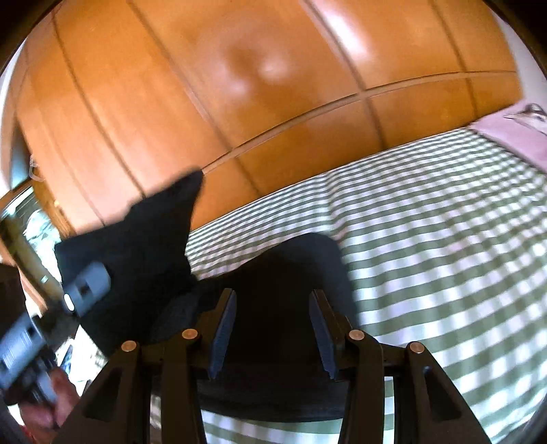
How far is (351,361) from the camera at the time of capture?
0.07 meters

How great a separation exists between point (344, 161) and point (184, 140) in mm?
462

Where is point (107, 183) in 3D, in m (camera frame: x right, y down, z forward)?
(-0.684, -0.225, 0.669)

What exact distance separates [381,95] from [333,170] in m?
0.25

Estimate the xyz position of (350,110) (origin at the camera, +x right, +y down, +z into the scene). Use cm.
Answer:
(20.0, -31.4, 42.7)

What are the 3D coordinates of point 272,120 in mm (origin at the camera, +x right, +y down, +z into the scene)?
(6, -298, 478)

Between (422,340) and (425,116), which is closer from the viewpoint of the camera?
(422,340)

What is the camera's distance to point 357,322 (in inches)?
6.76

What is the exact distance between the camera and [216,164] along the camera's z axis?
1.896 ft

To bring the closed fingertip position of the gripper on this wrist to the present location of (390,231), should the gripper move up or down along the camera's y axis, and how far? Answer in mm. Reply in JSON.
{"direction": "up", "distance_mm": 44}

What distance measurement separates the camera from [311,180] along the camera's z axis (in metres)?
0.49

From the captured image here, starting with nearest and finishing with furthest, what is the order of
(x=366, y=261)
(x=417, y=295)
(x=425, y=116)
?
(x=417, y=295)
(x=366, y=261)
(x=425, y=116)

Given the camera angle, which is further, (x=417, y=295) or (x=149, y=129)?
(x=149, y=129)

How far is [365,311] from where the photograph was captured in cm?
17.9

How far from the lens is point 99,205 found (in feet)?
2.47

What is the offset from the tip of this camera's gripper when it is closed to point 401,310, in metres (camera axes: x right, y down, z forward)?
(0.119, 0.031, 0.028)

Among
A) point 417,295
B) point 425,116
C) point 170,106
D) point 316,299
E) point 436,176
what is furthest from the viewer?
point 170,106

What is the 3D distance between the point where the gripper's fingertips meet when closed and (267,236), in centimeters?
26.0

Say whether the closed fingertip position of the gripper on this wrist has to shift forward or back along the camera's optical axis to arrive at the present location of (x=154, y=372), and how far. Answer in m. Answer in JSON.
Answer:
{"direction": "back", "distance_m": 0.068}

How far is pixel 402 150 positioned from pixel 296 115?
0.27 meters

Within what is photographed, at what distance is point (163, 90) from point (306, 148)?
449 millimetres

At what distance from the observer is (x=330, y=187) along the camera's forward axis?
0.41 meters

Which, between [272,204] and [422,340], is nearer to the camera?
[422,340]

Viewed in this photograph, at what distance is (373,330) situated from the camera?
159mm

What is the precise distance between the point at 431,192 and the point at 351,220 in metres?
0.14

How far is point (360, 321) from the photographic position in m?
0.17

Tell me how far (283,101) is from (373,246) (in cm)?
41.5
